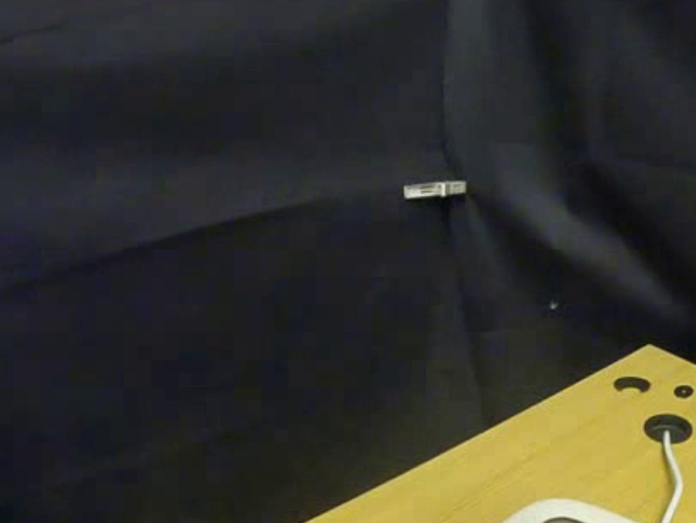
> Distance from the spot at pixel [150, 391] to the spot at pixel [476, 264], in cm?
About 59.5 cm.
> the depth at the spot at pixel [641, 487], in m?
The camera is 0.451 m from the spot at pixel [641, 487].
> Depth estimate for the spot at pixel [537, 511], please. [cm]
Approximately 26.7 cm.
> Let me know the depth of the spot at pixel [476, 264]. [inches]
About 38.6 in.
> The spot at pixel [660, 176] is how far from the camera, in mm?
Looks like 673 mm.
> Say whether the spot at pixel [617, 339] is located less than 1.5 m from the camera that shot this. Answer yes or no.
yes
